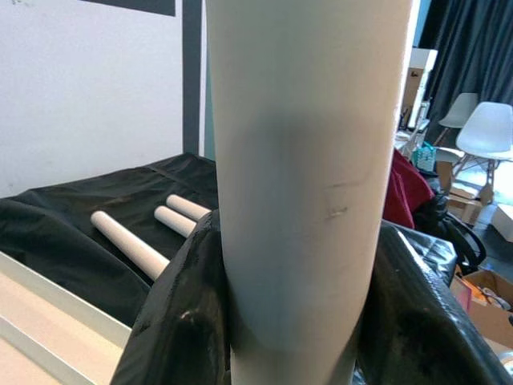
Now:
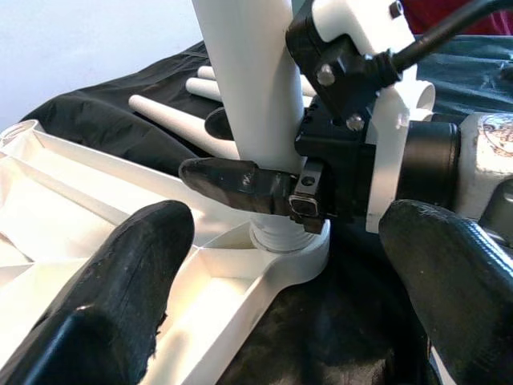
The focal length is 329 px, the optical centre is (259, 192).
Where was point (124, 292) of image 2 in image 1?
on the gripper
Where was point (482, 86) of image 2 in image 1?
hidden
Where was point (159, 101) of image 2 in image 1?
[122, 223]
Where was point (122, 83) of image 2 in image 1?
[81, 188]
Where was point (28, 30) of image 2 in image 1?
out of view
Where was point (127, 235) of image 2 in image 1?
on the gripper
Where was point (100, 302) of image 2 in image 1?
on the gripper
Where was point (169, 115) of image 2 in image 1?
[142, 252]
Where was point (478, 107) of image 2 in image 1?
hidden
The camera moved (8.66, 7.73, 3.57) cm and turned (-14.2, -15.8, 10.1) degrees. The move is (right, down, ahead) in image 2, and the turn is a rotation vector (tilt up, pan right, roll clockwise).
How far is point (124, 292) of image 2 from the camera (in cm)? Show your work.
Same point in image 1: it moves with the camera, so can't triangulate
Estimated depth ≈ 6.1 cm
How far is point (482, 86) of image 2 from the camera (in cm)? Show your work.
Same point in image 1: hidden, so can't triangulate
Estimated depth ≈ 35.9 cm
